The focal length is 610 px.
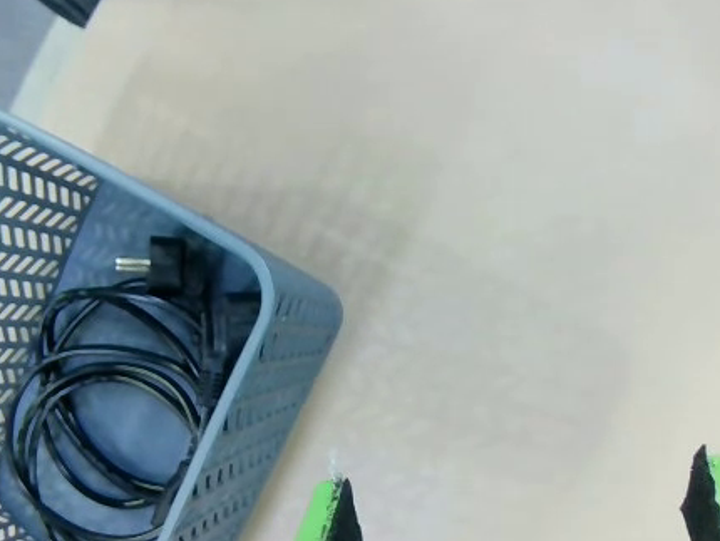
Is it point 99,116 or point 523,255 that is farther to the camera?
point 99,116

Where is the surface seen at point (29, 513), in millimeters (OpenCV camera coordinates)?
(-260, 186, 399)

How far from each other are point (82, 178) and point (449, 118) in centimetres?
24.2

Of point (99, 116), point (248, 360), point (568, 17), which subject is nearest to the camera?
point (248, 360)

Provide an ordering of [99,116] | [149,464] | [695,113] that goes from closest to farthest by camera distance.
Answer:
[695,113] → [149,464] → [99,116]

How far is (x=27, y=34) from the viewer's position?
1.659 m

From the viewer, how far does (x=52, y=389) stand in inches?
14.46

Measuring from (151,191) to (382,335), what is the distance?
0.520ft

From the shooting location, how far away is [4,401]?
395 mm

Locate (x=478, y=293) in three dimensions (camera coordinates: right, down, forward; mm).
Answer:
(65, 13, 332)

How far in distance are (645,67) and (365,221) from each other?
19.0 cm

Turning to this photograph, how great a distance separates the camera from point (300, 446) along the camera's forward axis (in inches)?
13.85

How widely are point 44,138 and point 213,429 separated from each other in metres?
0.167

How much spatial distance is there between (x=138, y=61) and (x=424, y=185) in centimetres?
23.4

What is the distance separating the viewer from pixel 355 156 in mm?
357

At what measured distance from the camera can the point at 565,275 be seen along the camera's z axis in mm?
320

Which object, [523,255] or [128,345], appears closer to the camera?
[523,255]

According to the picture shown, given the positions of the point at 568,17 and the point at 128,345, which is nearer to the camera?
the point at 568,17

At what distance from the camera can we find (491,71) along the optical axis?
13.37 inches

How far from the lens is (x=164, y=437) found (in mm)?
371

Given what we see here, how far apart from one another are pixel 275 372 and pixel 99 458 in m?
0.186

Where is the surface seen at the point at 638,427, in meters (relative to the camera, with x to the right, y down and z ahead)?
(0.153, 0.085, 0.302)

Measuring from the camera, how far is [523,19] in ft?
1.105
